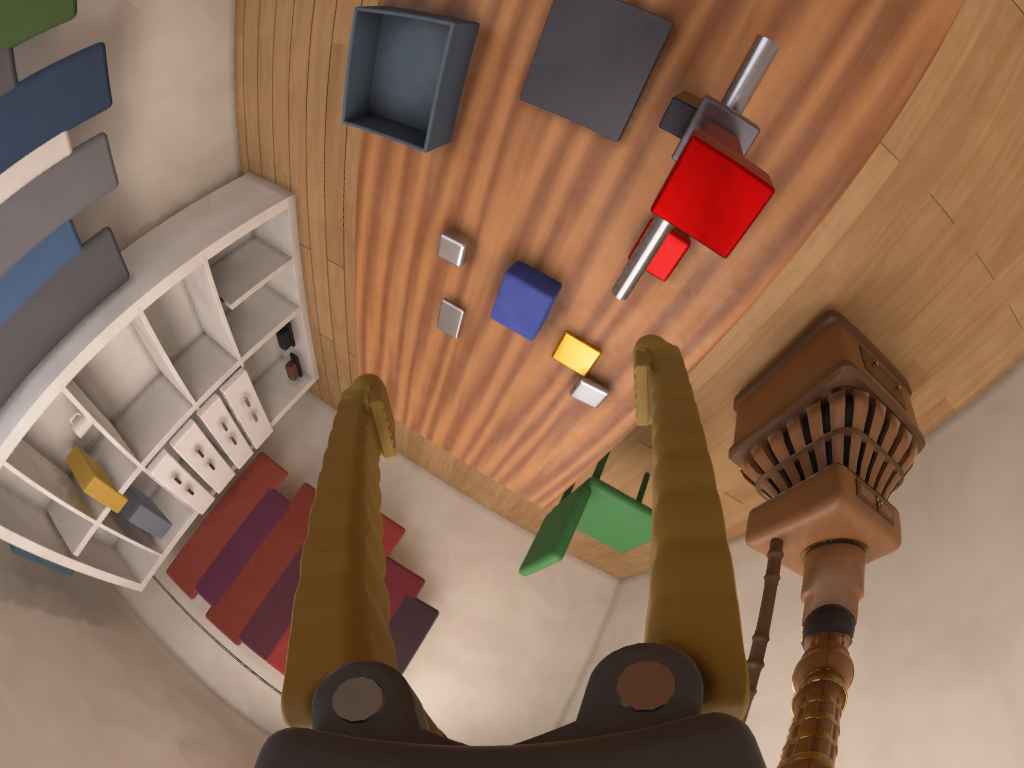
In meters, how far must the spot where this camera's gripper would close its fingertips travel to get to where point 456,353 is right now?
0.597

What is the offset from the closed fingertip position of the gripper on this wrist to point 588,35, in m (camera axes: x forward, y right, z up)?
(0.084, 0.082, 0.373)

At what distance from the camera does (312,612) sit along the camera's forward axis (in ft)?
0.235

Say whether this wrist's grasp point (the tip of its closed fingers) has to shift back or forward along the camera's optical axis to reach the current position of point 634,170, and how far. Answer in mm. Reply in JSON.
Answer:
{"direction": "forward", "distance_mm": 191}

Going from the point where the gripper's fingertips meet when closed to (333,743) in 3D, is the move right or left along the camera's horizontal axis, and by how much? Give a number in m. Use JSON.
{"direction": "left", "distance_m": 0.023}

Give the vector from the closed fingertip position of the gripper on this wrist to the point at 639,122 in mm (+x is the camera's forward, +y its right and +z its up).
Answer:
(146, 145, 297)

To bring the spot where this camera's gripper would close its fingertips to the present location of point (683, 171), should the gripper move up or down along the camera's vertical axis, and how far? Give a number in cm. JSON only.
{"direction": "up", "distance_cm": 9.0}

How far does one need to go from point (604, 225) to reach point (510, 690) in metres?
3.297

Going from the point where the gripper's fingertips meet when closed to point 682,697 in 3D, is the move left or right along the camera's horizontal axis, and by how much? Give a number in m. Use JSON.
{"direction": "right", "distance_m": 0.026}

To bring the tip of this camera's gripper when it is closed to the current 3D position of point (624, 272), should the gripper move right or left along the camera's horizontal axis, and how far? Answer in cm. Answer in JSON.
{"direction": "right", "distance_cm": 11.7}

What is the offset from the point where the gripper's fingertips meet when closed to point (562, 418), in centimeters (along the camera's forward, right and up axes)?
(57.2, 10.1, -6.7)

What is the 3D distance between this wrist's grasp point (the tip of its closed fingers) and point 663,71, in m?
0.385

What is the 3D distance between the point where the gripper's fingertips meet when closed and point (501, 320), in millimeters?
411

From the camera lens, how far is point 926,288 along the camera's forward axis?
2.613 ft

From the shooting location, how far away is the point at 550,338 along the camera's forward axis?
2.215 feet

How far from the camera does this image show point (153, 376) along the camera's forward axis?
71.51 inches

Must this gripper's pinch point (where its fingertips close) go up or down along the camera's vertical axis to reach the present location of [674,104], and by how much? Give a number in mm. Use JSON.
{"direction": "up", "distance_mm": 216}

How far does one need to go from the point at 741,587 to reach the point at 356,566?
2.412 m

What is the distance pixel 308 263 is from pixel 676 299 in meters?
2.278

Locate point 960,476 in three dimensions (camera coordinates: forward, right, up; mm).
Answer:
(810, 1655, -341)
